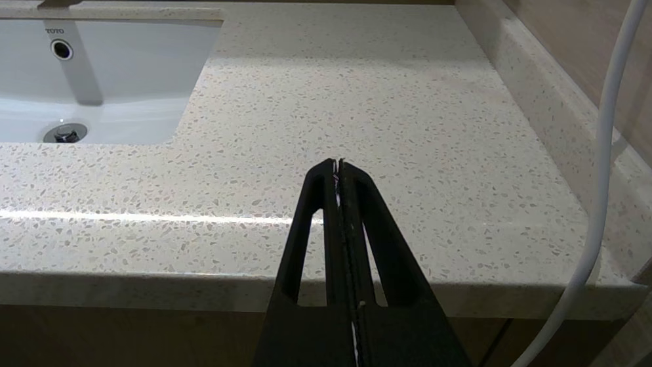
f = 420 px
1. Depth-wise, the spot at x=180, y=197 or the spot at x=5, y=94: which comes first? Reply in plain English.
In this photo, of the spot at x=180, y=197 and the spot at x=5, y=94, the one closer to the camera is the spot at x=180, y=197.
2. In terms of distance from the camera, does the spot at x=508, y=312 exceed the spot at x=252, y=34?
no
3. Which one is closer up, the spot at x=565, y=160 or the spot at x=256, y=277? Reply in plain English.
Measured from the camera, the closer of the spot at x=565, y=160 and the spot at x=256, y=277 is the spot at x=256, y=277.
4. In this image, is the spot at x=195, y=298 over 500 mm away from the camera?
no
